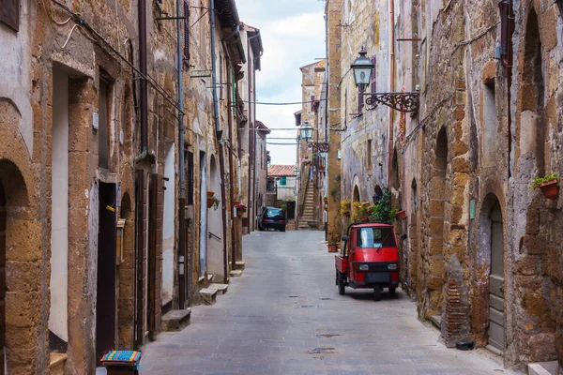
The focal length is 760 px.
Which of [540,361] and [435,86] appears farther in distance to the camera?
[435,86]

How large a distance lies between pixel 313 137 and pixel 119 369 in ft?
175

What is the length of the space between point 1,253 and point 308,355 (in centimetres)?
532

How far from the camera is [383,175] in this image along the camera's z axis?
22141 millimetres

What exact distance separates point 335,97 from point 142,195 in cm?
2524

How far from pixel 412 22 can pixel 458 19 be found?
5.94 metres

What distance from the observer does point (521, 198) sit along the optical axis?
815 cm

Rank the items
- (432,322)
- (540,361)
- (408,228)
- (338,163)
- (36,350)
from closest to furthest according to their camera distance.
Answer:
1. (36,350)
2. (540,361)
3. (432,322)
4. (408,228)
5. (338,163)

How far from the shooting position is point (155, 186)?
11586 mm

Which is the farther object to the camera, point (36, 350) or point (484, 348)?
point (484, 348)

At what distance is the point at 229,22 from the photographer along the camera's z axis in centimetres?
2212

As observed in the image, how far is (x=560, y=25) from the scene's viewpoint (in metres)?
6.65

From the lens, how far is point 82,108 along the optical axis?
25.2ft

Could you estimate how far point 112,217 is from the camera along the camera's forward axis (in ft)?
29.3

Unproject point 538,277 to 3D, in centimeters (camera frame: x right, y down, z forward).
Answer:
(271, 95, 805)

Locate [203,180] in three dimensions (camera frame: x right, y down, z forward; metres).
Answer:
(-1.80, -0.16, 17.55)

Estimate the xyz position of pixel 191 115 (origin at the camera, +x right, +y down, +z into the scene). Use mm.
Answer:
(-1812, -1452, 15406)

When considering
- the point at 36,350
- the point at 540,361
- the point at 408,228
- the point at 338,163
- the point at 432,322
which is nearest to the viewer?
the point at 36,350

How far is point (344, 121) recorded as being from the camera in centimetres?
3152

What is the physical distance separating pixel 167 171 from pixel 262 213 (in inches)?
1612

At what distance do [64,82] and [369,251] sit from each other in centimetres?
1066

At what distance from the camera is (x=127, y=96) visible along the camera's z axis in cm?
984

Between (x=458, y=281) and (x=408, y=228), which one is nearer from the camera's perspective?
(x=458, y=281)
